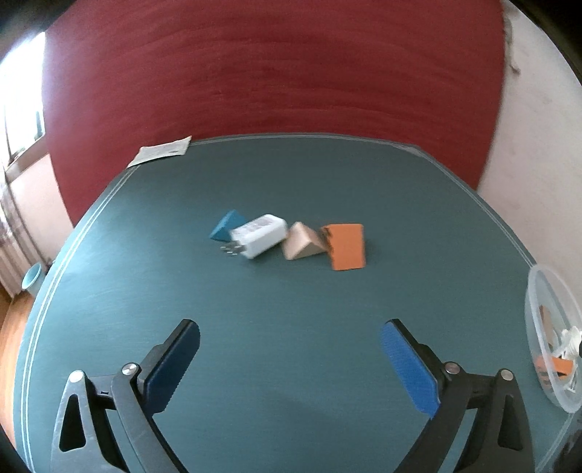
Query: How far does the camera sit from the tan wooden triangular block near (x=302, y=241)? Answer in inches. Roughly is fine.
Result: Its depth is about 8 in.
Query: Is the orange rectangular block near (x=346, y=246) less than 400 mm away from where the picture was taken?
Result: yes
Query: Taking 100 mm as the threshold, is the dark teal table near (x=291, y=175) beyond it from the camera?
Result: yes
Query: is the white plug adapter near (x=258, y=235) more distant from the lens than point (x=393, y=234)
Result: no
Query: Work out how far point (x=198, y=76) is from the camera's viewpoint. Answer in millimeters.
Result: 405 mm.
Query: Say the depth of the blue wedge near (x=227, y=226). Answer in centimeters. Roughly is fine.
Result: That's 22 cm.
